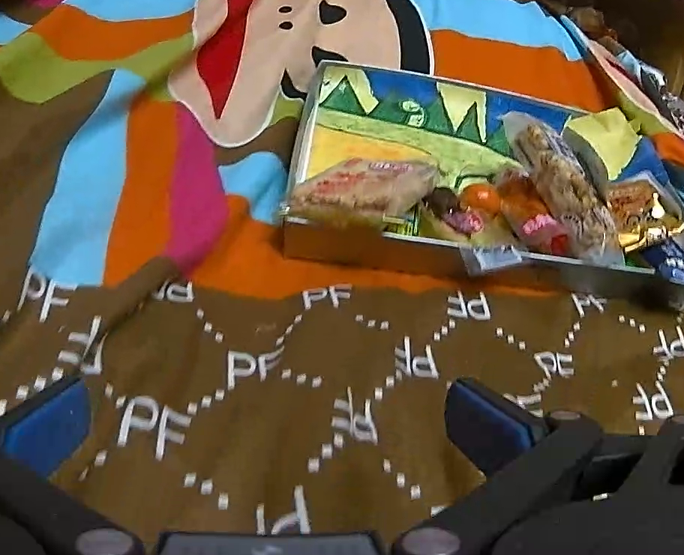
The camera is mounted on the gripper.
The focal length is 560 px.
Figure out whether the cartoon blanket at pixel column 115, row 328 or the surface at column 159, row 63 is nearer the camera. cartoon blanket at pixel column 115, row 328
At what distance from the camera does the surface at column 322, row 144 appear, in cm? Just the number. 47.7
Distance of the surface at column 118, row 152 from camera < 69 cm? yes
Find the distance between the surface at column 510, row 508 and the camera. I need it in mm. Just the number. 70
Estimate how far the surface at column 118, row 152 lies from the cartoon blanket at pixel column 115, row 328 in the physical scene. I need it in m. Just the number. 0.149
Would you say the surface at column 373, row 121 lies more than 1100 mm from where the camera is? no
